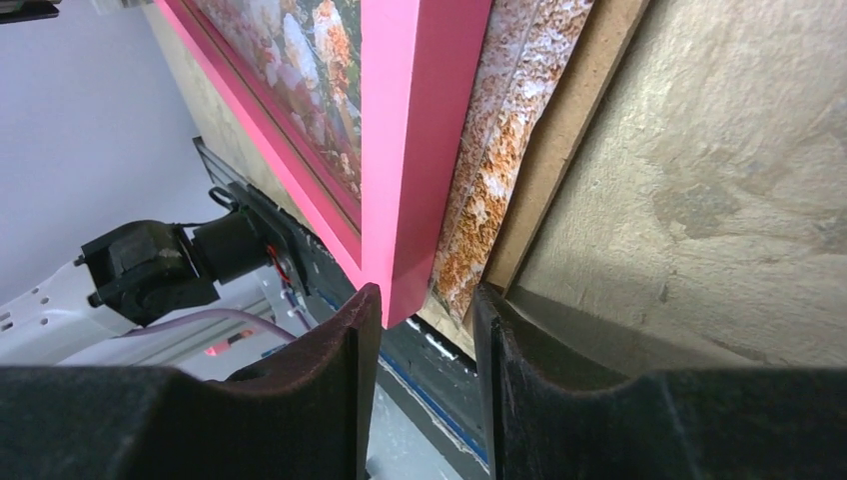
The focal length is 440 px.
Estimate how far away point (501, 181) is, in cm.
11.5
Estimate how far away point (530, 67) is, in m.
0.092
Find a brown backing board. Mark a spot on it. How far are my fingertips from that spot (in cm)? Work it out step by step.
Where the fingertips would meet: pixel (426, 291), depth ≈ 15.0 cm
Brown backing board: pixel (544, 171), depth ≈ 10.4 cm
Ahead = object depth − fingertip depth = 10.4 − 15.0 = -4.6 cm
Right of the fingertips ≈ 2.9 cm
Down from the fingertips ≈ -3.3 cm
Distance = √(ahead² + right² + down²) = √((-4.6)² + 2.9² + (-3.3)²) = 6.4 cm
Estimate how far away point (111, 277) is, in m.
0.359
